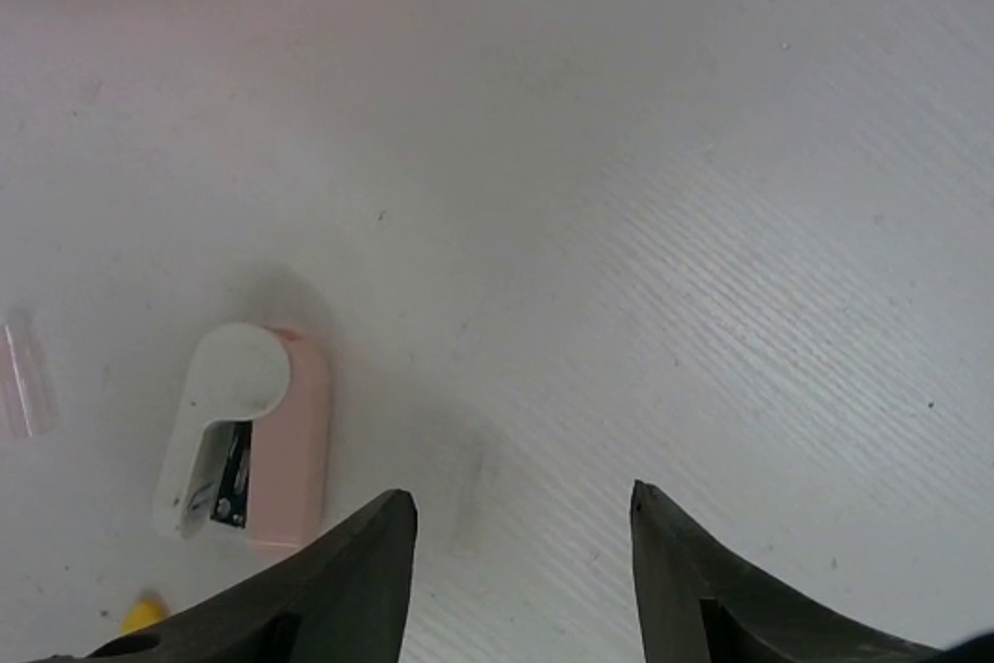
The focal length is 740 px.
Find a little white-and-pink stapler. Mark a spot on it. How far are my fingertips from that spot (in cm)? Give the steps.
Where the fingertips would meet: pixel (522, 503), depth ≈ 14.9 cm
Little white-and-pink stapler: pixel (248, 450), depth ≈ 20.0 cm
Forward = object depth - fingertip depth = 20.0 - 14.9 = 5.1 cm
Right of the fingertips ≈ -7.6 cm
Down from the fingertips ≈ -0.8 cm
Straight-line distance = √(forward² + right² + down²) = √(5.1² + (-7.6)² + (-0.8)²) = 9.2 cm
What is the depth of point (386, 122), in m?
0.212
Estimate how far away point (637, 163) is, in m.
0.216
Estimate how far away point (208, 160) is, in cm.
21.1
